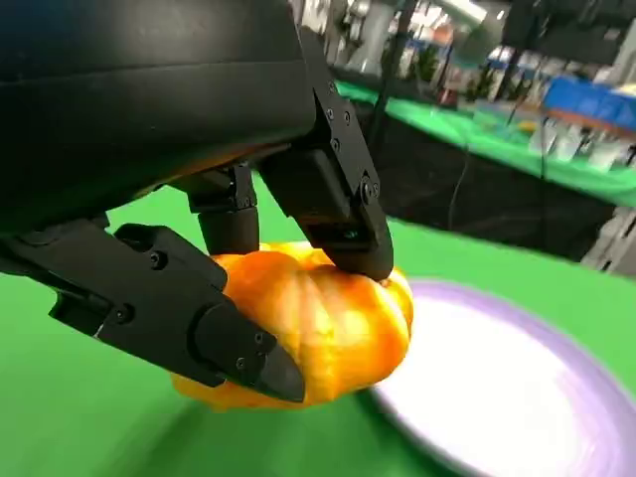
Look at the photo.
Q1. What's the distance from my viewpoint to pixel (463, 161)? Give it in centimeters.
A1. about 92.4cm

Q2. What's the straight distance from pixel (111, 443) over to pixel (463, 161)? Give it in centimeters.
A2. about 90.3cm

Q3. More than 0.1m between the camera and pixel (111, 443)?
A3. yes

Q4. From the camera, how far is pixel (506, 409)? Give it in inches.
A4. about 10.2in

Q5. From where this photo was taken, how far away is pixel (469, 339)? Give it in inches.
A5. about 12.7in

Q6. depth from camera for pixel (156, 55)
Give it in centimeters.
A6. about 6.0cm

